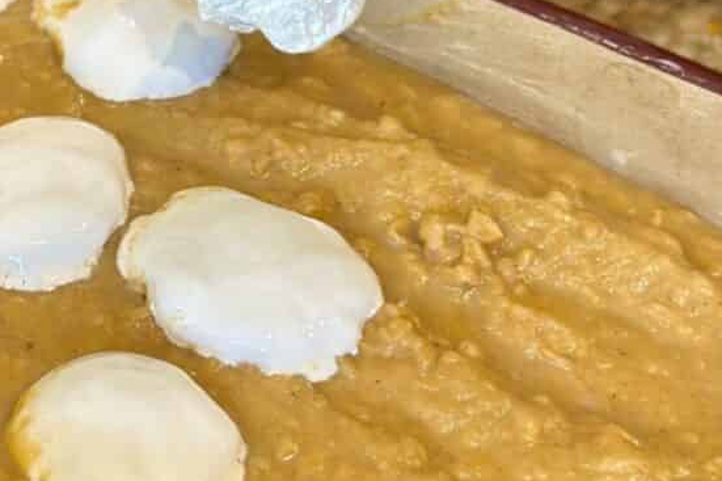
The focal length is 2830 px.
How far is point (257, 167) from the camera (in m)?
0.59
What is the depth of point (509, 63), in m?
0.60
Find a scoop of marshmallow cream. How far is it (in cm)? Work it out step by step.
Pixel: (252, 282)
Edges: (125, 233), (364, 321)
Span in the image = √((364 − 125)² + (321 − 233)²) = 255 px
Physical span ≈ 5.0 cm
Distance from the camera = focal length × physical span / span in the image = 2830 × 5.0 / 255 = 55.5 cm
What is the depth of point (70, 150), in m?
0.58
